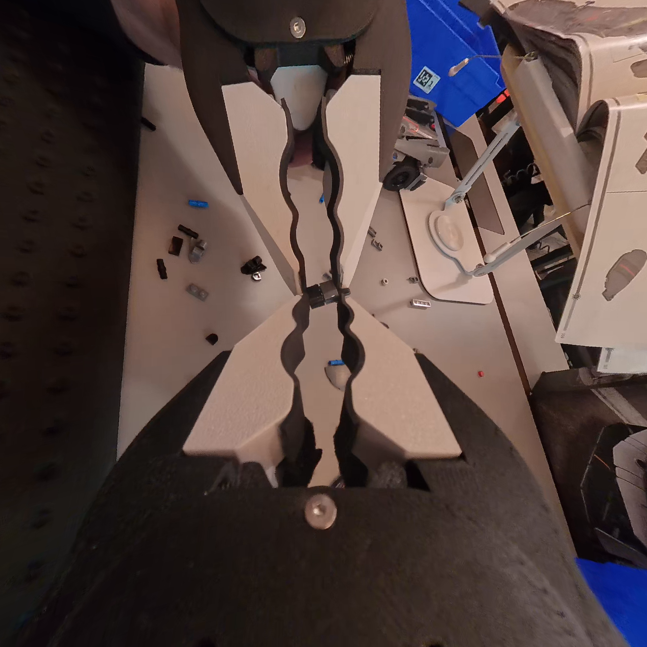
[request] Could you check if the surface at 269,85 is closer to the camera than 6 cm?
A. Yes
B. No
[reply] B.
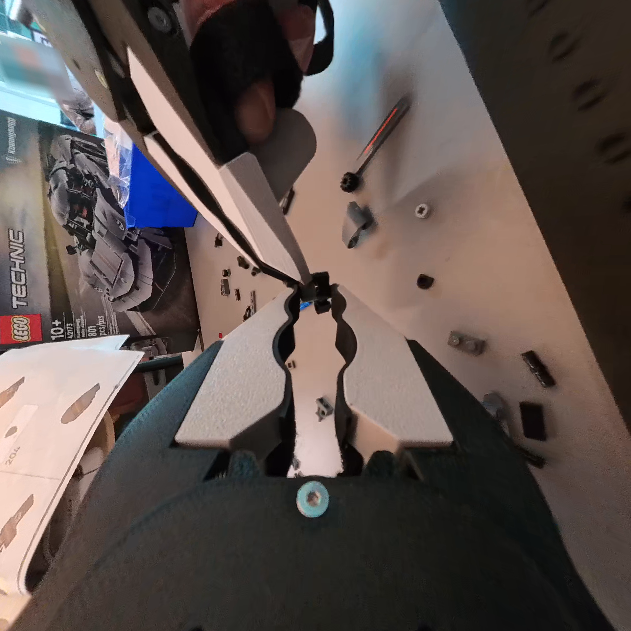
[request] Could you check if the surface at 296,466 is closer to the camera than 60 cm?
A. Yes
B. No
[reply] A.
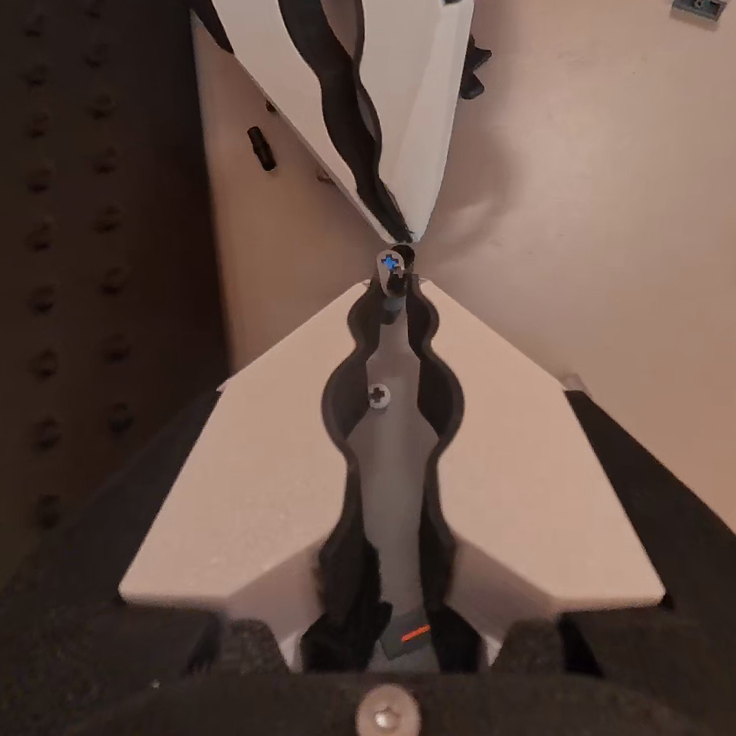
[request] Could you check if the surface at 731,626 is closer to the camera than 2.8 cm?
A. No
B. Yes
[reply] A.
